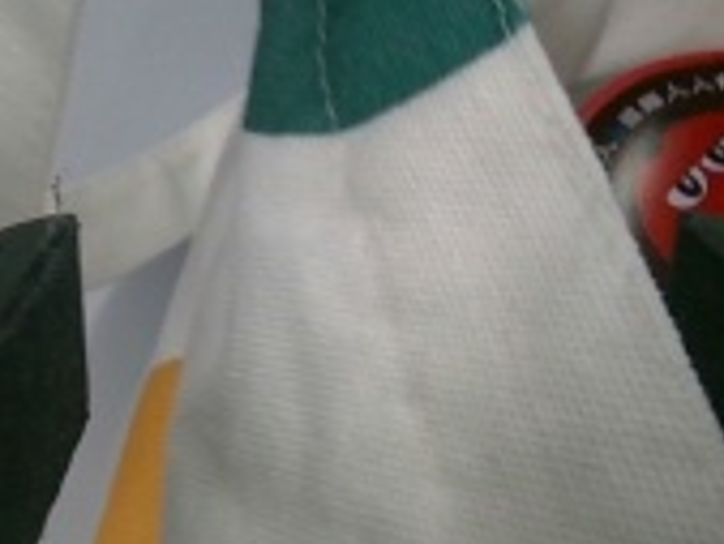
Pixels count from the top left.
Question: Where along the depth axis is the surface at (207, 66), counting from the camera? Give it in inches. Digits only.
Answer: 10.0

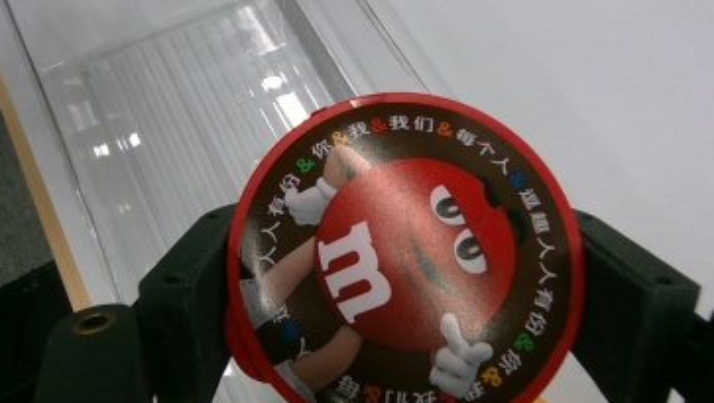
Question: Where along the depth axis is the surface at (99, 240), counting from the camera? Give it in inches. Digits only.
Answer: 9.5

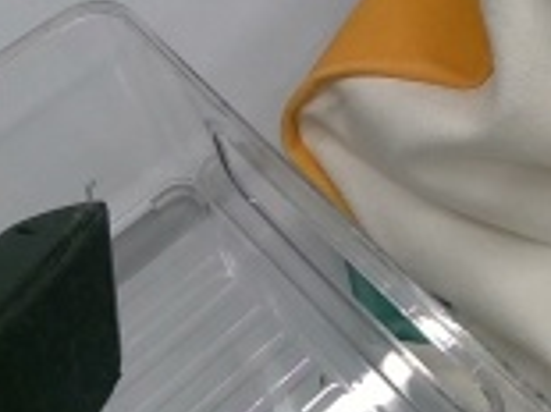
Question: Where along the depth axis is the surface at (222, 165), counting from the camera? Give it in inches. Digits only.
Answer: 9.2

